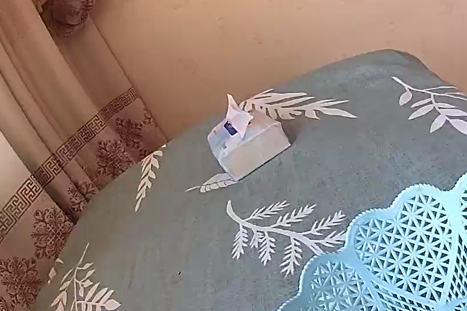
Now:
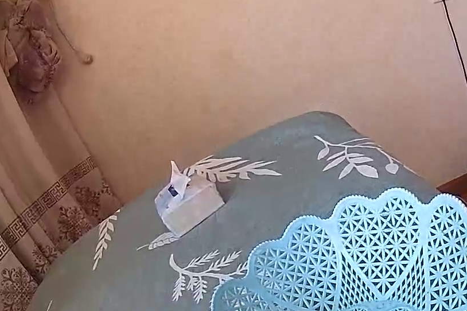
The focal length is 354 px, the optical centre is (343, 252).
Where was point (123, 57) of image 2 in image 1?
out of view
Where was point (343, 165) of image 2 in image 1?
[433, 116]
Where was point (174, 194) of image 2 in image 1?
[232, 133]
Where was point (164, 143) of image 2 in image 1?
[213, 72]
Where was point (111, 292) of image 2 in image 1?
[157, 240]
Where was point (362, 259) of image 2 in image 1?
out of view
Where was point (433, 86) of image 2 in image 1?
out of view
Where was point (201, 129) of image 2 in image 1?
[253, 60]
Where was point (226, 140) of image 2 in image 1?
[280, 72]
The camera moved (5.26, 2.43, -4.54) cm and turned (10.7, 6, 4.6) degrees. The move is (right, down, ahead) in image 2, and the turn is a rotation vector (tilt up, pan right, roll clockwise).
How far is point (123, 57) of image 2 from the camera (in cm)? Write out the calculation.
Same point in image 1: out of view, so can't triangulate
Estimated depth ~ 95.1 cm
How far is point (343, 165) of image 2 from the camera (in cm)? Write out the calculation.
Same point in image 1: (433, 116)
Lens distortion: too large to triangulate
Estimated depth ~ 45.3 cm
